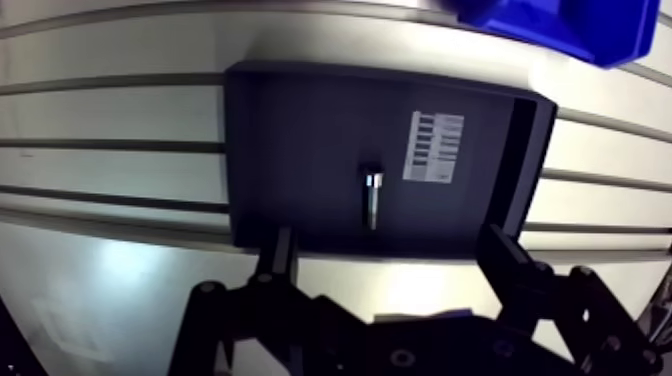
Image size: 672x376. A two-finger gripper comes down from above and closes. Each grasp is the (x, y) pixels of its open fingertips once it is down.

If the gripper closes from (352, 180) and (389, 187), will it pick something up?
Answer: Yes

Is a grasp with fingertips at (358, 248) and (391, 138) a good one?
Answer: No

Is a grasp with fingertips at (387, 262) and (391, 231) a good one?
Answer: Yes

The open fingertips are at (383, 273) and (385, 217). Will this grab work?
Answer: Yes

